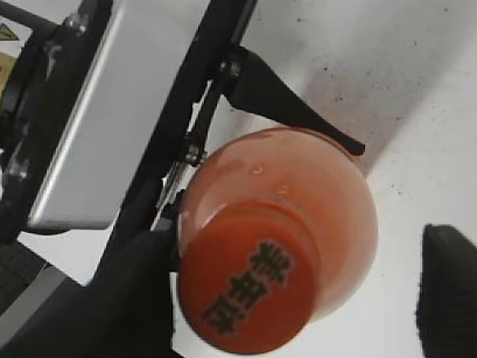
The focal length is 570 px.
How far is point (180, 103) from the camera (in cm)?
22.0
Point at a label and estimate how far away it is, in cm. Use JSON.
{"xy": [2, 37], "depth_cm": 20.7}
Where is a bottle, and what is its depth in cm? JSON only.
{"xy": [278, 222], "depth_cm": 11.2}
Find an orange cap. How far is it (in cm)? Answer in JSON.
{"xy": [246, 274], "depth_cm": 10.9}
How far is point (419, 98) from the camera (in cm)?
33.9
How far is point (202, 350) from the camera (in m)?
0.36
